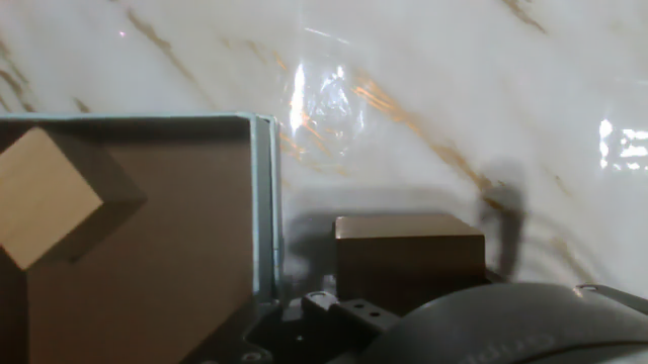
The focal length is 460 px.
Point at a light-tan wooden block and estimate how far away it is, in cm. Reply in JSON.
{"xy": [71, 196], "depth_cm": 21.0}
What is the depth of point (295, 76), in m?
0.266
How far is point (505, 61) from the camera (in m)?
0.268
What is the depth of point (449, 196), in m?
0.271
